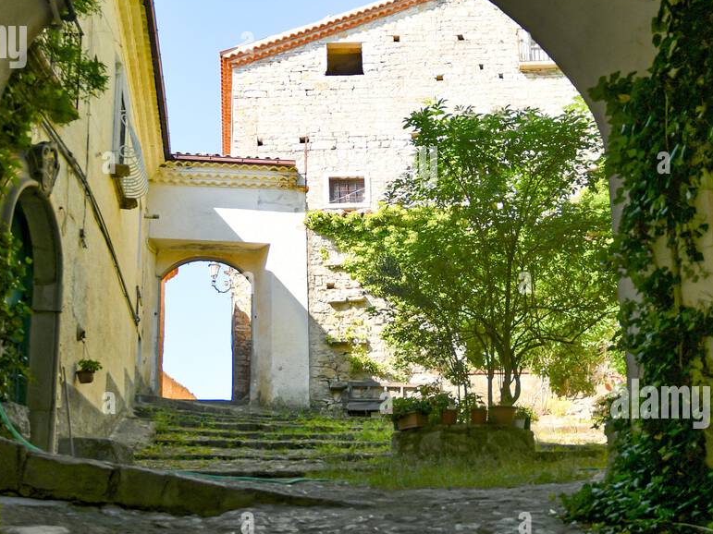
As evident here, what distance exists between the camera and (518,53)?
795 inches

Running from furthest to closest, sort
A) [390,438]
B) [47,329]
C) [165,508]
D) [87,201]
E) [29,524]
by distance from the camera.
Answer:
[390,438] → [87,201] → [47,329] → [165,508] → [29,524]

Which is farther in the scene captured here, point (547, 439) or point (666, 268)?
point (547, 439)

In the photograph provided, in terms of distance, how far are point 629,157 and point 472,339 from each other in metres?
6.69

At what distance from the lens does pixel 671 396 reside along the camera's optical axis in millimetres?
4697

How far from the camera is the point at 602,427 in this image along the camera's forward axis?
12.9 m

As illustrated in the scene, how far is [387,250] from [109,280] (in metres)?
3.22

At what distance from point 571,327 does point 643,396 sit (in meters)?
6.42

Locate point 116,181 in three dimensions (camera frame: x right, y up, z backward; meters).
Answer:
(-2.90, 1.04, -12.84)

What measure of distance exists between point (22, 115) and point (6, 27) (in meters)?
1.17

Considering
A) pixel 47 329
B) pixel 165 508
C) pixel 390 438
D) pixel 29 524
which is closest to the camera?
pixel 29 524

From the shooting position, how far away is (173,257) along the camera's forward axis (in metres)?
18.8

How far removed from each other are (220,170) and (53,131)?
1022 centimetres

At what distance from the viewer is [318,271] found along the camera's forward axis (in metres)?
18.7

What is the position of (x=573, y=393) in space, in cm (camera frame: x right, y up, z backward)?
(303, -176, -1475)

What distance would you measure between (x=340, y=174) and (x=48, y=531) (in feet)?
50.1

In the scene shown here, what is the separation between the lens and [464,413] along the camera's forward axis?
11021 mm

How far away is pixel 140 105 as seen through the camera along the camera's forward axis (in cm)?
1534

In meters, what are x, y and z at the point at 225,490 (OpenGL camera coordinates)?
(-0.70, -1.18, -5.71)

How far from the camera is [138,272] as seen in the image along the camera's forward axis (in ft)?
51.7

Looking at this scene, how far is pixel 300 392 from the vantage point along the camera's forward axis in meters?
17.9

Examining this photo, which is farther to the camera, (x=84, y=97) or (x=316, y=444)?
(x=316, y=444)

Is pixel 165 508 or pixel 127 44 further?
pixel 127 44
